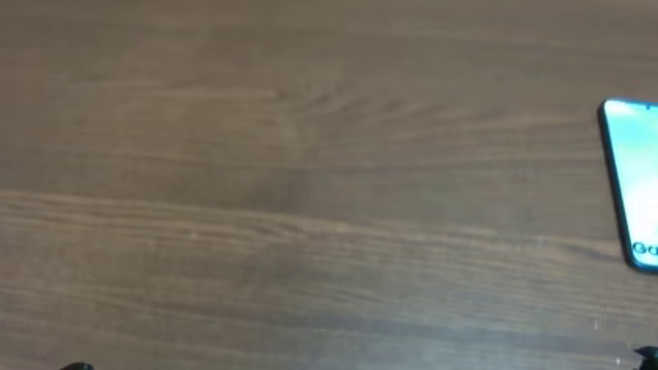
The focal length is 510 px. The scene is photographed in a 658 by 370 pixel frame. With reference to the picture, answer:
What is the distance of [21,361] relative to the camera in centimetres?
29.1

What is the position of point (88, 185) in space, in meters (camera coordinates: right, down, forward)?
(-0.170, 0.000, 0.368)

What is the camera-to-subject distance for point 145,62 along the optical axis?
0.452 meters

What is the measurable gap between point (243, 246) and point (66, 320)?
0.112m

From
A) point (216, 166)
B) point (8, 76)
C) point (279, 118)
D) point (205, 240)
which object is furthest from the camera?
point (8, 76)

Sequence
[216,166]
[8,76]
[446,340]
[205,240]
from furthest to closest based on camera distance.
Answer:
[8,76] > [216,166] > [205,240] > [446,340]

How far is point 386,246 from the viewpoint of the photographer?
33.7 centimetres

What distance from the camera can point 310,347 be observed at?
295 millimetres

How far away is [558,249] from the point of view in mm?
335

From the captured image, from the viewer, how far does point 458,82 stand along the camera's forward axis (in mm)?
437

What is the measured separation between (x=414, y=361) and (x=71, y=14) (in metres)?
0.440

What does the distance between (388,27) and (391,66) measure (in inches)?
2.24

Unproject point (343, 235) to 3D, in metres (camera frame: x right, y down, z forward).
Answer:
(0.010, 0.034, 0.342)

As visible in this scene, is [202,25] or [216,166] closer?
[216,166]

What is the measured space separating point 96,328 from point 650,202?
374mm

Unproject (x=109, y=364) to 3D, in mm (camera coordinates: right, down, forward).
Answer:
(-125, 102, 290)

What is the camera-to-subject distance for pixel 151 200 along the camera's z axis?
36.0 centimetres

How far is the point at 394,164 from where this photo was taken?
381mm

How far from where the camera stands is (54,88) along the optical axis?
0.431 metres

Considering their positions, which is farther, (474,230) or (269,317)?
(474,230)

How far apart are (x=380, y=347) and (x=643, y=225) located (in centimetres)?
20.0

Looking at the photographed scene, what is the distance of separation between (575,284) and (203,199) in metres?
0.255

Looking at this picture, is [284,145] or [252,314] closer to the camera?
[252,314]
